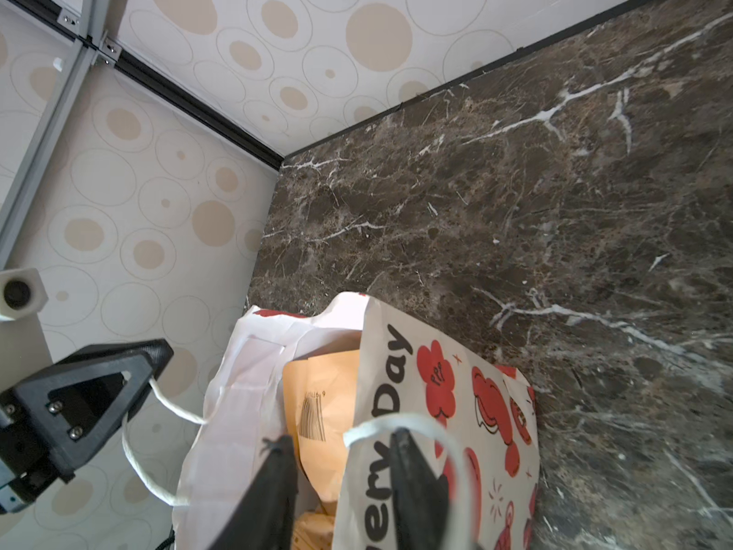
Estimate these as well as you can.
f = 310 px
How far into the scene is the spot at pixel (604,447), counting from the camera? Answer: 0.270 m
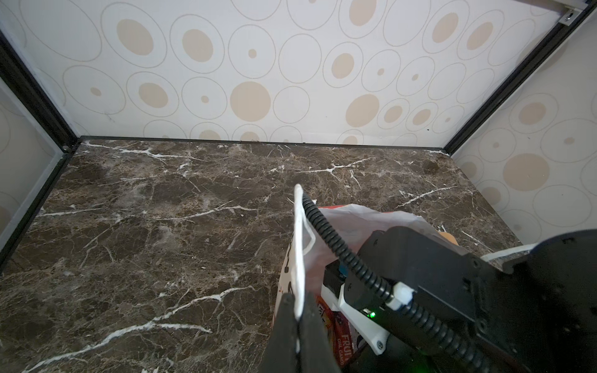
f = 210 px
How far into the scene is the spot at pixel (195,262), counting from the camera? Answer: 0.380 m
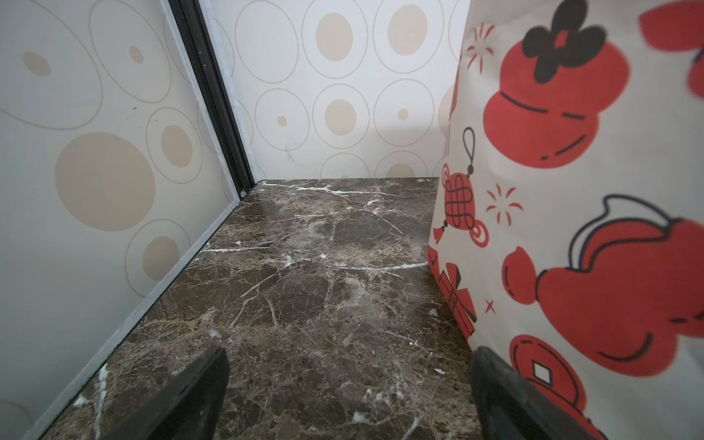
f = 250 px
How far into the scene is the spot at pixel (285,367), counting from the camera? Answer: 0.203 m
